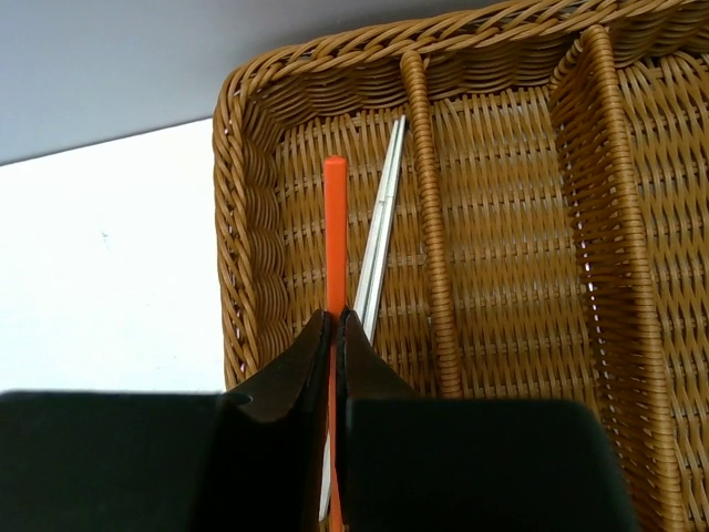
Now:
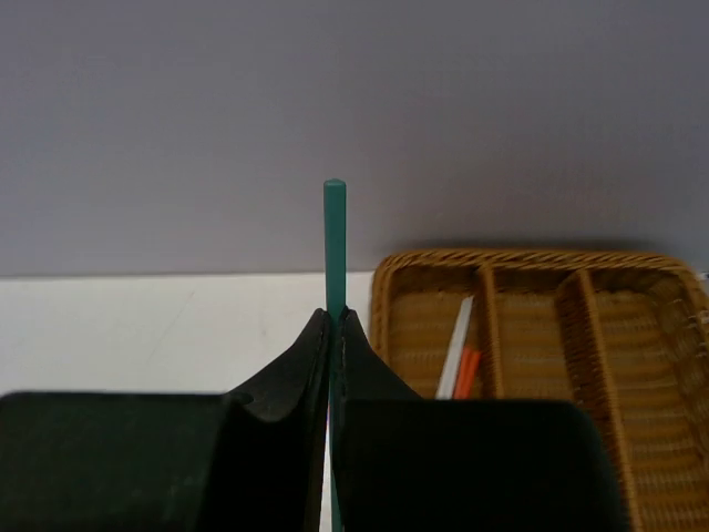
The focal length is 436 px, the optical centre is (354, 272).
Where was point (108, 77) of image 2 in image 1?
out of view
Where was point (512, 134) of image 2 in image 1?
out of view
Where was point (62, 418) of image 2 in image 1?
on the gripper
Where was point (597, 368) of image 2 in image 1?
[616, 213]
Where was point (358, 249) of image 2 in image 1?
[204, 66]
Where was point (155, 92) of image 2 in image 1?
out of view
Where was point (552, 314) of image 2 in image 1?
[545, 123]
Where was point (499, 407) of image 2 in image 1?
on the gripper
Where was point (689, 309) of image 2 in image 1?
out of view
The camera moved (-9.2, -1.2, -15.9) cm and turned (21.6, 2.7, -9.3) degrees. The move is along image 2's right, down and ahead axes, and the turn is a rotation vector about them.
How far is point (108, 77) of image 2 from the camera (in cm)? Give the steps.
In image 1: out of view, so can't triangulate
Depth ≈ 25.6 cm
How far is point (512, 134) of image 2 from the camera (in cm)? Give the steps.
In image 1: out of view, so can't triangulate
Depth ≈ 29.9 cm
